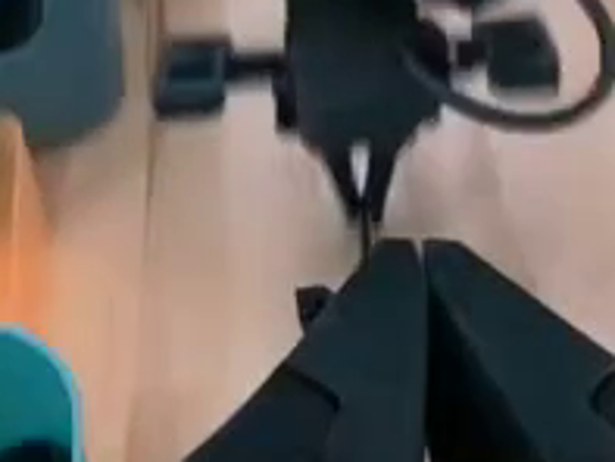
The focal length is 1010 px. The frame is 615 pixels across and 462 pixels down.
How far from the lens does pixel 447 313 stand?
0.086m

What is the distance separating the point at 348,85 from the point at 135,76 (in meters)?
0.276

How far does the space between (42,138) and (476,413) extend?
528mm

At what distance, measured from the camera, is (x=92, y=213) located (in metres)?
0.549

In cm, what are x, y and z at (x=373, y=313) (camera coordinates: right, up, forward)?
(0.6, -0.7, 8.6)

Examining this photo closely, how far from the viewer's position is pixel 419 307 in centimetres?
8.7

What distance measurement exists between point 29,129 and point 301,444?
1.723ft

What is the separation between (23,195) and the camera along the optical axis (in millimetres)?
488

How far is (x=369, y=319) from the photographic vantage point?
8.5 cm

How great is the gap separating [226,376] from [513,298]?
1.269 feet

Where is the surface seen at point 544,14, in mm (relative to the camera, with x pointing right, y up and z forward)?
(151, 138, 629)

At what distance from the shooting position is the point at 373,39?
384mm

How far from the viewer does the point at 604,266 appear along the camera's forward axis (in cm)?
48.6

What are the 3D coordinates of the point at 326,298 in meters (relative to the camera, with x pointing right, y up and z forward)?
(0.009, -0.031, 0.489)

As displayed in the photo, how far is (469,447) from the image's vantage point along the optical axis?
0.265ft

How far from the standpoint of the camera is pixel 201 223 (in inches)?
21.13
